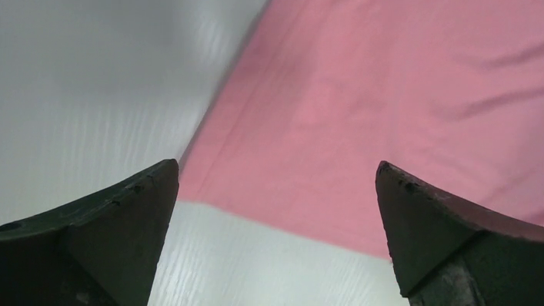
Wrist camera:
Side of the pink cloth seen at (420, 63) with respect to the end effector: left or right? Reply in plain English.
Going by the photo, right.
Determine the axial distance between the fingertips and the pink cloth. Measure in cm. Reply in plain English.
Estimated 9.9 centimeters.
